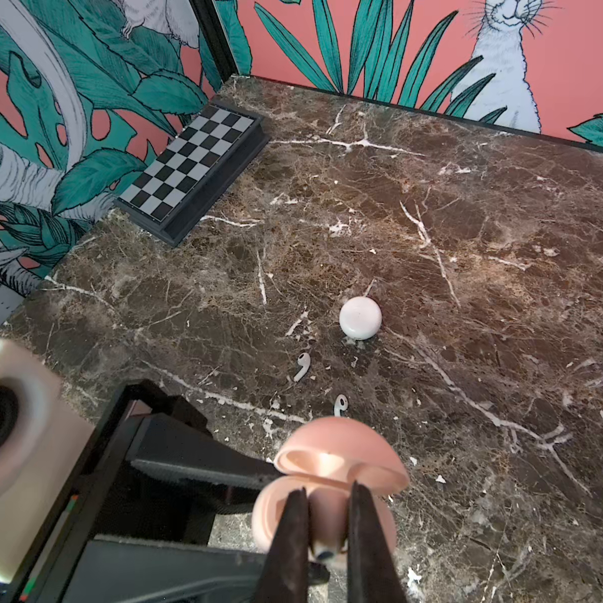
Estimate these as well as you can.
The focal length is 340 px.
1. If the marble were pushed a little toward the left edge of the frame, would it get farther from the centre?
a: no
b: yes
a
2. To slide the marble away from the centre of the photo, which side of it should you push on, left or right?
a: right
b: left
b
